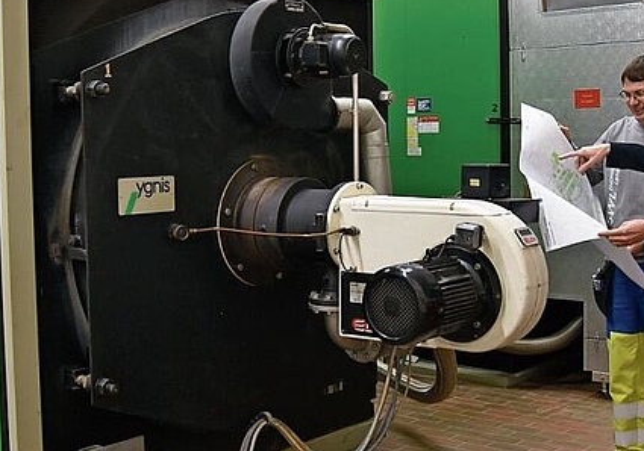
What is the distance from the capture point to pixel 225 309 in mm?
3210

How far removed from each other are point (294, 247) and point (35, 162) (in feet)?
2.59

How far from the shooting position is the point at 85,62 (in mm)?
3054

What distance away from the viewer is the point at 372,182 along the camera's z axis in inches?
134

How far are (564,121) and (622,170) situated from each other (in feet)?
3.51

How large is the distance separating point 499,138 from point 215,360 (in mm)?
2617

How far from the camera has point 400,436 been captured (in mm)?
4393

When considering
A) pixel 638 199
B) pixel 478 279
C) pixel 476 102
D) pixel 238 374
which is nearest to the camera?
pixel 478 279

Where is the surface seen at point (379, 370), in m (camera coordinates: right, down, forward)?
(0.25, 0.62, 4.48)

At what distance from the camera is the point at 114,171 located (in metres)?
2.89

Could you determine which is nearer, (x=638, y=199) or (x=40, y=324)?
(x=40, y=324)

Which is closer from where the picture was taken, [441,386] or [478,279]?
[478,279]

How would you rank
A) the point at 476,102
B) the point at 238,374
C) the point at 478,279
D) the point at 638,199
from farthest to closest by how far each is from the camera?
the point at 476,102, the point at 638,199, the point at 238,374, the point at 478,279

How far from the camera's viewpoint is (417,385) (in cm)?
385

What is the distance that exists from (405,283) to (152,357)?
2.74 ft

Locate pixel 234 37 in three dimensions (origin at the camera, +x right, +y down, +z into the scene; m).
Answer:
(-0.26, -0.56, 3.09)

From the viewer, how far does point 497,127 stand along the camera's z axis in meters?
5.32

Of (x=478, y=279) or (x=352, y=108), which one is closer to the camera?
(x=478, y=279)

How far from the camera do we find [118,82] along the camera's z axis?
2.86 m

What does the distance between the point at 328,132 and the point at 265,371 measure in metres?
0.80

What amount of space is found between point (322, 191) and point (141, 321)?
65 cm

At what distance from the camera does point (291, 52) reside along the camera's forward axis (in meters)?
3.07

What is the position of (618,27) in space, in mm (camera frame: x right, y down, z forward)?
(1415, -942, 4922)
